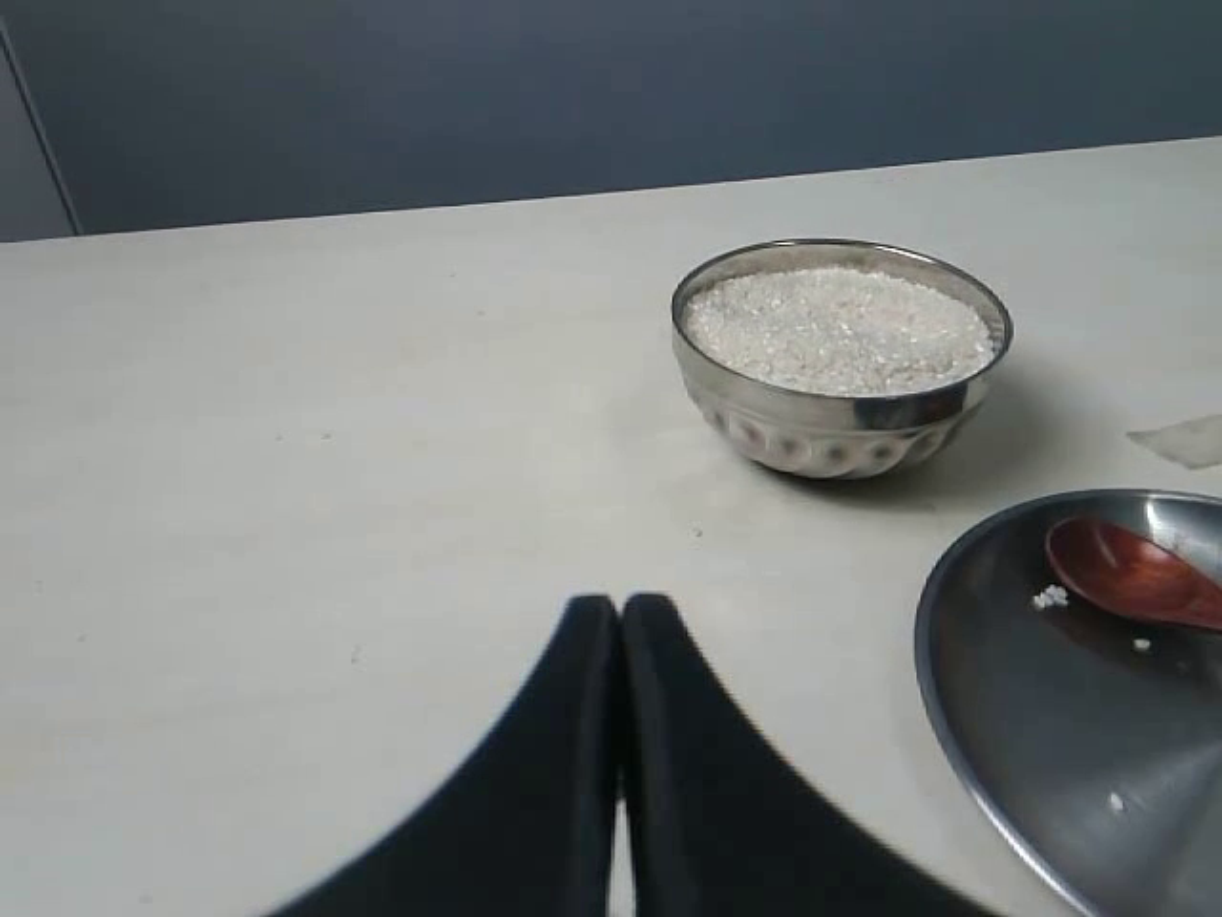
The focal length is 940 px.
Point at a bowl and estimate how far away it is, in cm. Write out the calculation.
Position in the image: (804, 434)
Opposite edges: (676, 358), (1001, 358)
Apparent size = 1001 − 676 = 325 px
Real size ≈ 12.7 cm
Distance from the camera = focal length × real size ÷ apparent size = 940 × 12.7 ÷ 325 = 36.7 cm
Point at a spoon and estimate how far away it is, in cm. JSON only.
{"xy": [1104, 562], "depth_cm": 34.6}
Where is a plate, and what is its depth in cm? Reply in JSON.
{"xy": [1079, 730], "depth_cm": 30.0}
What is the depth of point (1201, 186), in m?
0.653
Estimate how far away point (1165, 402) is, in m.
0.445
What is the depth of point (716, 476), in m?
0.407
